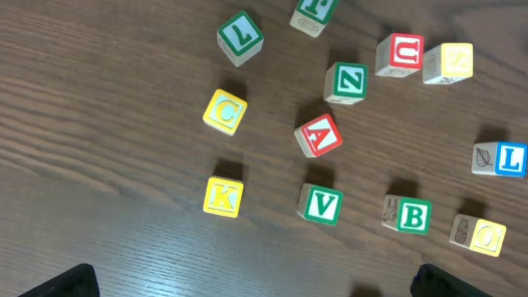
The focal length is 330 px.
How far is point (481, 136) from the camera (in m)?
0.325
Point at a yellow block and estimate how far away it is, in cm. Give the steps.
Pixel: (226, 107)
Edges: (216, 129), (233, 95)
Size in pixels = √((233 − 216)² + (129 − 95)²) = 38 px
Actual size ≈ 3.1 cm
Distance from the camera = focal length × actual size / size in pixels = 330 × 3.1 / 38 = 26.9 cm
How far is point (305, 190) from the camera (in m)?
0.297
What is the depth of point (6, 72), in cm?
29.2
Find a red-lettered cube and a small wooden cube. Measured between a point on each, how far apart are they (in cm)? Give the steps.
Red-lettered cube: pixel (401, 48), depth ≈ 28.6 cm
Small wooden cube: pixel (449, 57), depth ≈ 28.9 cm
Gap in the image plane ≈ 4.5 cm
Depth gap = 28.9 − 28.6 = 0.3 cm
Distance = √(gap in the image plane² + depth gap²) = √(4.5² + 0.3²) = 4.5 cm
